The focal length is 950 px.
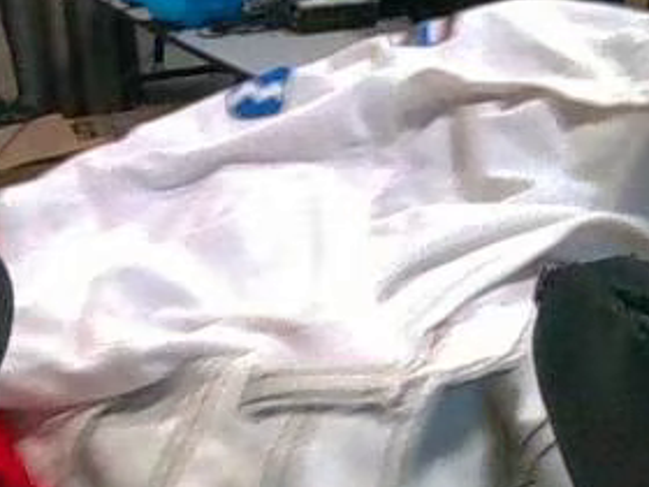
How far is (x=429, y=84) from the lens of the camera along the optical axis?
39.3 centimetres

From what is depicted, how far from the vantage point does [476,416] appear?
11.66 inches

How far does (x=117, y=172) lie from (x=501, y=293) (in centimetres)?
19.0

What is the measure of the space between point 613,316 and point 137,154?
35.7 centimetres

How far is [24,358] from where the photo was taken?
0.32 meters

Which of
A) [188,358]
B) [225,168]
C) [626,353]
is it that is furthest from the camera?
[225,168]

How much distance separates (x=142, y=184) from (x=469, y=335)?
0.18 meters

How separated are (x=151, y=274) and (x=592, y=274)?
0.25 meters

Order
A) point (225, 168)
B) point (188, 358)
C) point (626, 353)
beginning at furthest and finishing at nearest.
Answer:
point (225, 168) → point (188, 358) → point (626, 353)

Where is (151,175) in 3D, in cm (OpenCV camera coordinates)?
(-7.7, -3.0, 41.1)

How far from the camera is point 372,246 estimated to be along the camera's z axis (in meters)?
0.33

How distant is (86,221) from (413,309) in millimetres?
166

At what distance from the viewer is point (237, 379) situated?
0.27 m

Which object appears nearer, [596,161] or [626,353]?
[626,353]

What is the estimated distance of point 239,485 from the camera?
245 mm

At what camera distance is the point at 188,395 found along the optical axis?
277 mm

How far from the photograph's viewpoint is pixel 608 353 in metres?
0.09

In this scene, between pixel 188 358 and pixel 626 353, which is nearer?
pixel 626 353

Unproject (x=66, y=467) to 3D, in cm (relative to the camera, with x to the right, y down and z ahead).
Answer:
(-8.2, 7.1, 29.3)

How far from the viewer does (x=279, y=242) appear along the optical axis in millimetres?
340

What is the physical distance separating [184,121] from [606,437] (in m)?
0.38

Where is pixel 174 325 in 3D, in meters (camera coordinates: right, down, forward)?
(-0.049, 0.027, 0.305)
